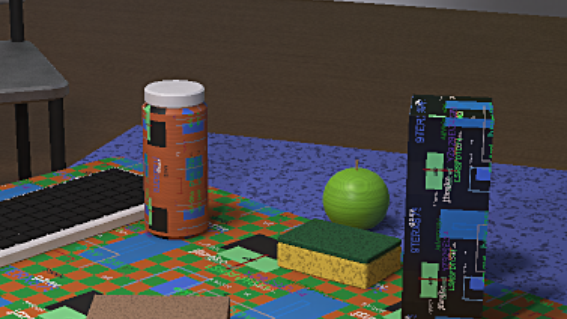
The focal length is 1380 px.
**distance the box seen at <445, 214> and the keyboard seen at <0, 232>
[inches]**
18.5 inches

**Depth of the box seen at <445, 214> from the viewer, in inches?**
45.7 inches

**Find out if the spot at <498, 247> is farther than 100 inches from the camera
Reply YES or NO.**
NO

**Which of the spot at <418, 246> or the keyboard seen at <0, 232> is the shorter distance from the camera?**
the spot at <418, 246>

